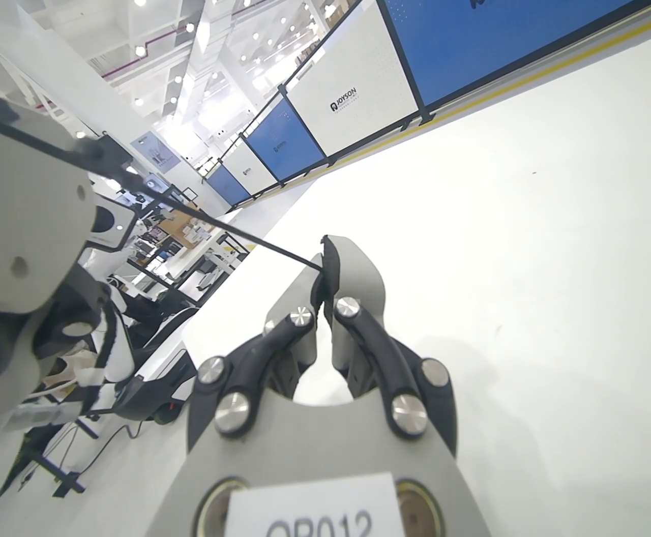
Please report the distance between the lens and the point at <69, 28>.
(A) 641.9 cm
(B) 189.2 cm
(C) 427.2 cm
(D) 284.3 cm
(C)

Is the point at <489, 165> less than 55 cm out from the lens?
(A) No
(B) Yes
(B)

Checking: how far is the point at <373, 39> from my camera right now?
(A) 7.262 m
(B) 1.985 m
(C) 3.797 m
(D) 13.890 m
(B)

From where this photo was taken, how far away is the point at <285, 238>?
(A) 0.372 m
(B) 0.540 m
(B)

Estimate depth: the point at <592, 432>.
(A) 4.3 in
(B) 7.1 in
(A)

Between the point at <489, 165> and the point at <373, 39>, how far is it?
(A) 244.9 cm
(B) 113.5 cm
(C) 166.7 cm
(A)

